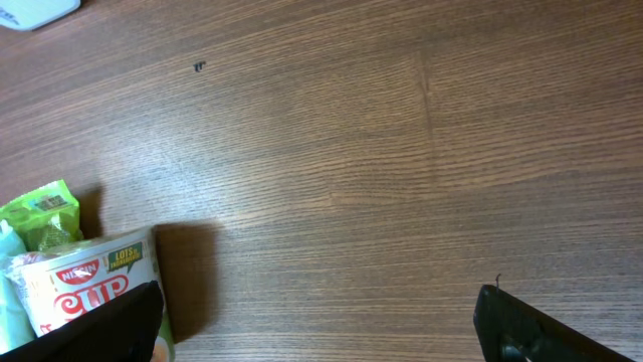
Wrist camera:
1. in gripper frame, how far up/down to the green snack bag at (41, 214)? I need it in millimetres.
down: 73
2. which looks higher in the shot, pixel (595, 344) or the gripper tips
the gripper tips
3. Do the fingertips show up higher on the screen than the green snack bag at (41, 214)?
no
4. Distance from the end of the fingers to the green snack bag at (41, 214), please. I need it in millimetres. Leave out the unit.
305
